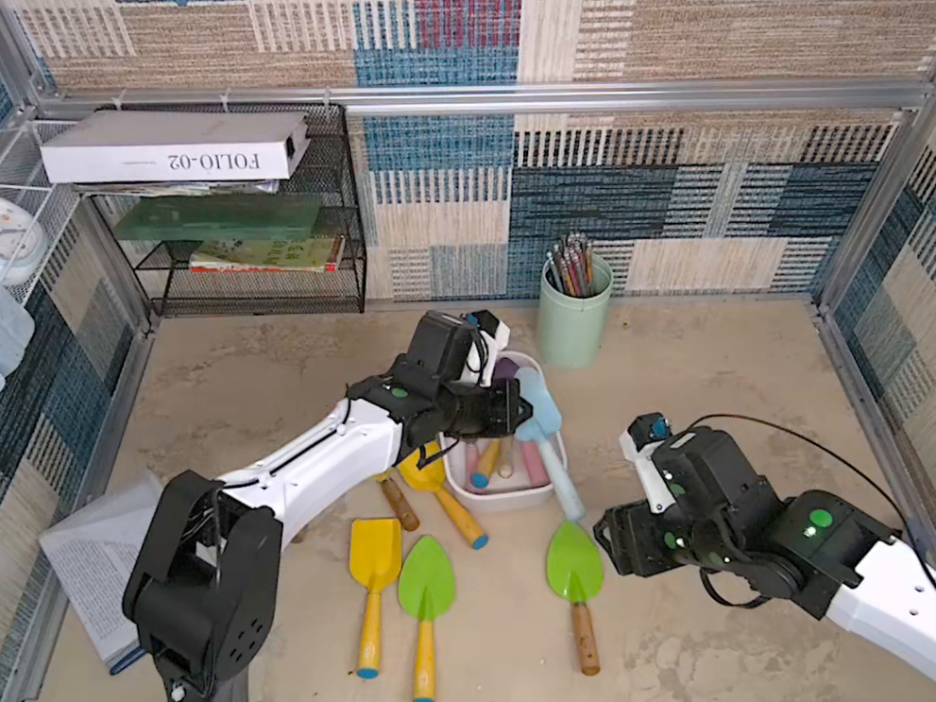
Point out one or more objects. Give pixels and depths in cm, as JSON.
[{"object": "yellow scoop yellow handle", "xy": [375, 545], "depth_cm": 93.5}, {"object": "mint green pencil cup", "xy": [570, 327], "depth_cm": 109.0}, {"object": "green trowel yellow handle", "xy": [427, 584], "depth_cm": 91.8}, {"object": "green trowel wooden handle", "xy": [573, 568], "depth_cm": 93.2}, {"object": "coloured pencils bundle", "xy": [570, 259], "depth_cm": 104.7}]
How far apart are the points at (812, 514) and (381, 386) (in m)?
0.386
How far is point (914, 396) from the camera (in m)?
1.052
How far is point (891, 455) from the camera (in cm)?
109.0
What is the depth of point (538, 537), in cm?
95.7
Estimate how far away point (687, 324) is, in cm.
120.9
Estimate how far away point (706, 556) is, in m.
0.614
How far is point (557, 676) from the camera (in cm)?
83.8
